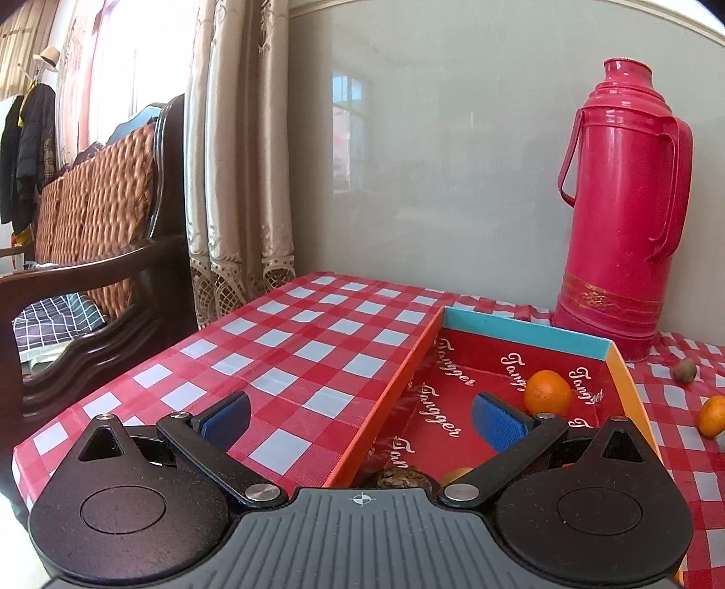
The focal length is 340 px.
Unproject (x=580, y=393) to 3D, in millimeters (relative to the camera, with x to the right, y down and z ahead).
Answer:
(203, 75, 260)

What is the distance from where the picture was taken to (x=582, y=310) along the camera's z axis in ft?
1.104

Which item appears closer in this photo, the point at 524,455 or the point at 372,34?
the point at 524,455

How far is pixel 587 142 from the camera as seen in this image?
28.6 cm

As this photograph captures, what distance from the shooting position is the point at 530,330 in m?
0.274

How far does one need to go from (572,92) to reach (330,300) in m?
0.485

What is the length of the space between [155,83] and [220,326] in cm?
107.9

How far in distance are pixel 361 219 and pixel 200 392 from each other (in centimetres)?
41.2

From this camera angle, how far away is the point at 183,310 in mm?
652

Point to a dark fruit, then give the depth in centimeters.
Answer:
(401, 477), 16.2 centimeters

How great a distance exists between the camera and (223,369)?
30.3 cm

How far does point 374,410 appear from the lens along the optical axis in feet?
0.561

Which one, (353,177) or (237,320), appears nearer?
(237,320)

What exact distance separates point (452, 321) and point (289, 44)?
2.040 feet

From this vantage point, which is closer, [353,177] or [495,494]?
[495,494]

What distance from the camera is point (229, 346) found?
343 millimetres

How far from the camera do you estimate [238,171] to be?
0.520 meters

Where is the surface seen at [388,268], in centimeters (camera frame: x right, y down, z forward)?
(4.6, -7.7, 58.5)
